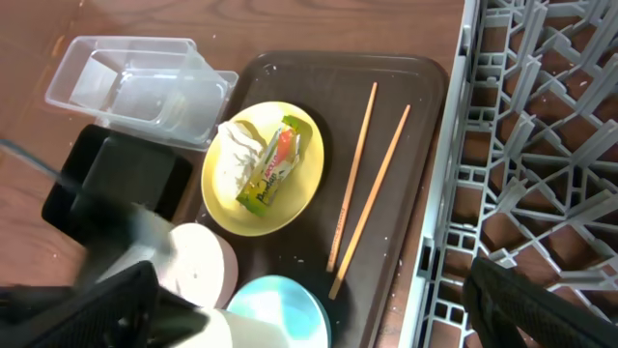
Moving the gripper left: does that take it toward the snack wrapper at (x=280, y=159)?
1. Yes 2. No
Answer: 1
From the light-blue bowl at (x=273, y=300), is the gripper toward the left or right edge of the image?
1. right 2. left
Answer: 1
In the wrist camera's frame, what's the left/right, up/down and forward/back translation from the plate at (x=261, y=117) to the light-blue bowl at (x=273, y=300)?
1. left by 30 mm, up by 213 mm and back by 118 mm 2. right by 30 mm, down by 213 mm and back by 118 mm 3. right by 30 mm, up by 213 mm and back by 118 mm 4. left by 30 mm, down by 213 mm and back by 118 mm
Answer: 2
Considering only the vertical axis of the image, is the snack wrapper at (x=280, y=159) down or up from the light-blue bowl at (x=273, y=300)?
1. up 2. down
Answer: 1
